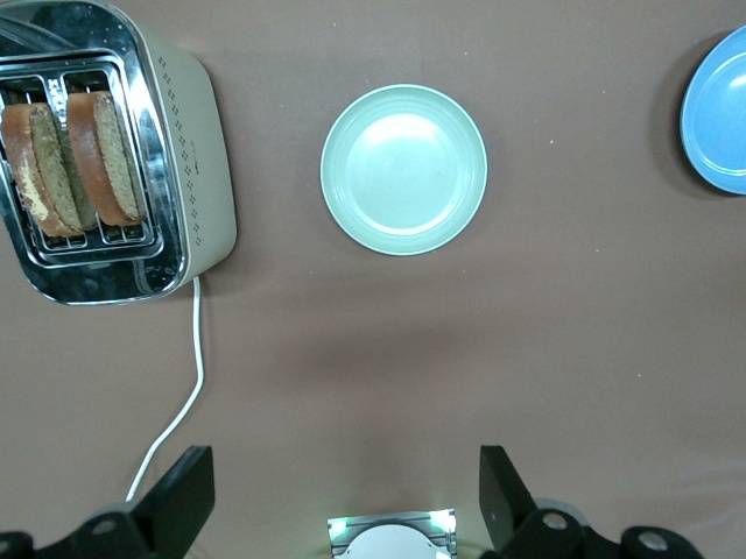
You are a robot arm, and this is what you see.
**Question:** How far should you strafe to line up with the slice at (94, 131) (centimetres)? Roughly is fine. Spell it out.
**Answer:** twenty centimetres to the left

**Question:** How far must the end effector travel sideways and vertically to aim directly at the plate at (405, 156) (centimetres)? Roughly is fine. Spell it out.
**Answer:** four centimetres to the right, then eighteen centimetres up

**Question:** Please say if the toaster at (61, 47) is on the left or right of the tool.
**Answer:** left

